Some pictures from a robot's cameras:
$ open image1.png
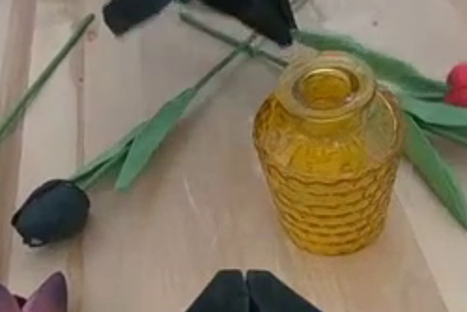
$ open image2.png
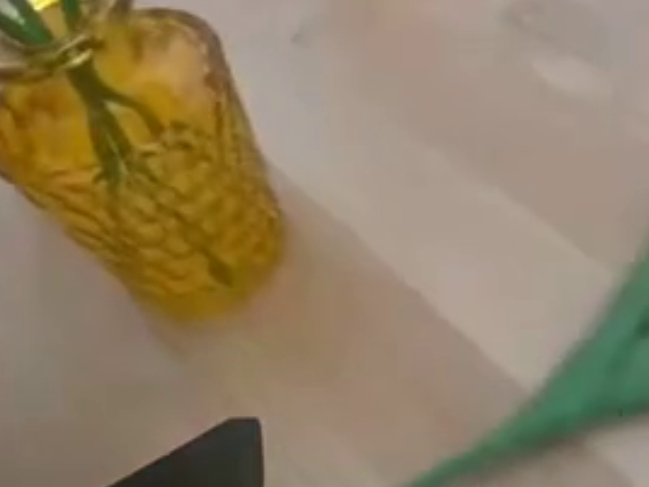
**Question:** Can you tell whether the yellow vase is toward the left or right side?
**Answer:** left

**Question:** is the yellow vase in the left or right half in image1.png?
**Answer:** right

